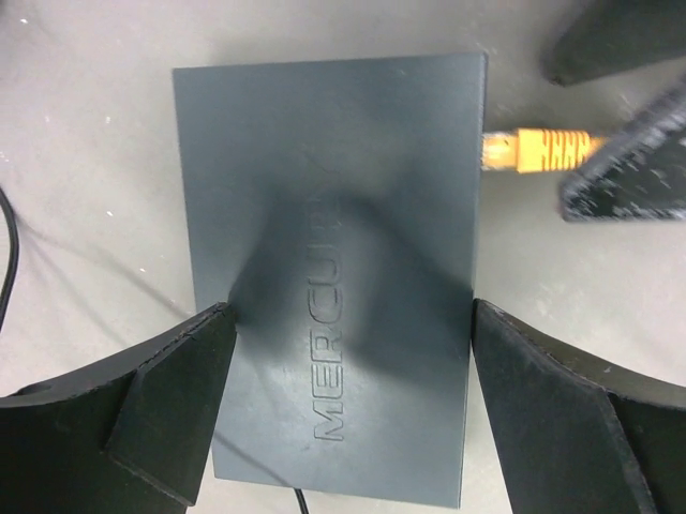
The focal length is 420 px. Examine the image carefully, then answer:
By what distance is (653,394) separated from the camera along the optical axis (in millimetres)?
67

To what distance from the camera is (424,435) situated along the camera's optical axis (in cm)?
15.2

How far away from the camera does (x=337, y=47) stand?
0.148 m

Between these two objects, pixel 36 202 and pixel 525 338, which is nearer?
pixel 525 338

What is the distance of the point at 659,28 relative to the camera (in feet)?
0.384

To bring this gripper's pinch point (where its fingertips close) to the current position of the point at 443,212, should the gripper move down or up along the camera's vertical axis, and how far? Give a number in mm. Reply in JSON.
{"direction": "up", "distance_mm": 33}

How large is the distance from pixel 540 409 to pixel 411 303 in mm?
56

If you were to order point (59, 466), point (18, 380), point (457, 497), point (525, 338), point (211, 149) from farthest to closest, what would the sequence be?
point (18, 380)
point (457, 497)
point (211, 149)
point (525, 338)
point (59, 466)

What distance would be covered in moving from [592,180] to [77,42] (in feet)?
0.613

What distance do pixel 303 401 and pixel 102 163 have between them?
0.420 ft

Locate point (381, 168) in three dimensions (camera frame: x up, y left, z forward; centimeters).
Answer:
(2.8, -1.0, 13.1)

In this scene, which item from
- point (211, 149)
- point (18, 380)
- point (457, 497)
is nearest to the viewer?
point (211, 149)

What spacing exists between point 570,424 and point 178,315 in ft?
0.524

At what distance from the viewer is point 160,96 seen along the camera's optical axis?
162 millimetres

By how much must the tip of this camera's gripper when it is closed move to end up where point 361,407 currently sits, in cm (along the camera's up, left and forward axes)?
(-3.6, -0.4, 0.3)

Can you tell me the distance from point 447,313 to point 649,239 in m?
0.079

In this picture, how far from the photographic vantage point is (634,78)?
13.6 centimetres

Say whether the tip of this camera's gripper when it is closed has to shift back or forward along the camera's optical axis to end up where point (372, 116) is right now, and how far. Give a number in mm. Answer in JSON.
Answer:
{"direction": "back", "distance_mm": 22}

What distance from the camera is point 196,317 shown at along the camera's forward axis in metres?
0.127

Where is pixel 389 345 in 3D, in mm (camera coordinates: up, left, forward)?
(-30, -14, 145)

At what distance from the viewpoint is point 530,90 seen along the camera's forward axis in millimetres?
141

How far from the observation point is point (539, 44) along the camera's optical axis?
0.451 ft

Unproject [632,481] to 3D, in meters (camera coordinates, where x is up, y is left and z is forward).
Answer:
(-0.034, -0.043, 0.063)

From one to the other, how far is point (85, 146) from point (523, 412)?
18.8cm

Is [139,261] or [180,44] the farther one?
[139,261]

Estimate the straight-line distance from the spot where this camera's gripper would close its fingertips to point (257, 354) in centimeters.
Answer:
3.8

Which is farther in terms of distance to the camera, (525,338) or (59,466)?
(525,338)
